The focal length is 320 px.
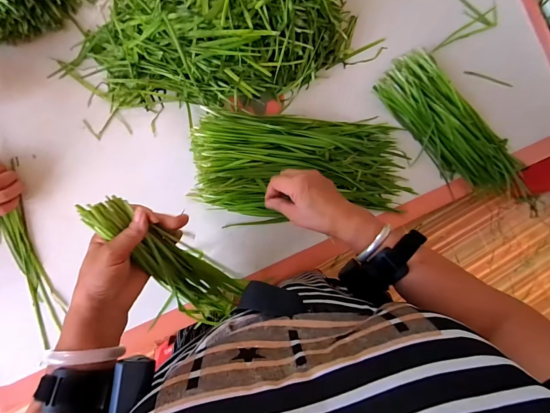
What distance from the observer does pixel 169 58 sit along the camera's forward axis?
48.2 centimetres

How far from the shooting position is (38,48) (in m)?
0.519

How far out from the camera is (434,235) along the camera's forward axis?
1.353 metres

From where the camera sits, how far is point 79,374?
0.970 ft

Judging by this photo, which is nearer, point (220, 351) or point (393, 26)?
point (220, 351)

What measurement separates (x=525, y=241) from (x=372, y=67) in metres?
1.338

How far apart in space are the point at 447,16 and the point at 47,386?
84.2 cm

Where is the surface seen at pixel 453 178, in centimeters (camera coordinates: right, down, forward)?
(33.6, -5.3, 60.2)

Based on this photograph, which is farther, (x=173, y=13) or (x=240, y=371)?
(x=173, y=13)

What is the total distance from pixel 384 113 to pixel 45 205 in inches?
23.40

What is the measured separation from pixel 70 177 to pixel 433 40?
696mm

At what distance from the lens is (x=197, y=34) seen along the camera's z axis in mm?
471

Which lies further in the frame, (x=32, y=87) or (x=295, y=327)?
(x=32, y=87)

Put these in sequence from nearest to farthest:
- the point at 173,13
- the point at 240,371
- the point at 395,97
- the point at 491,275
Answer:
the point at 240,371
the point at 173,13
the point at 395,97
the point at 491,275

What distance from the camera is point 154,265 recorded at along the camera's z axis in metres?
0.374

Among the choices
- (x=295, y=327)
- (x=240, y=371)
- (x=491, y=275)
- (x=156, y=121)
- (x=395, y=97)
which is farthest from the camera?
(x=491, y=275)

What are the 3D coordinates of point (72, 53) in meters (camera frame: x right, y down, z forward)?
(-0.339, -0.255, 0.530)

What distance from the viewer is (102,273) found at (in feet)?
1.057

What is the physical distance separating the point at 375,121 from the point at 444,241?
0.968 meters

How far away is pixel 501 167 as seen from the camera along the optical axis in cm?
61.5

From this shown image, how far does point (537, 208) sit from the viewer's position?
4.768 ft

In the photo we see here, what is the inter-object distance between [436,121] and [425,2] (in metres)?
0.254

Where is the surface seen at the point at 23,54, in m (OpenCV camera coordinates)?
(-0.411, -0.248, 0.517)
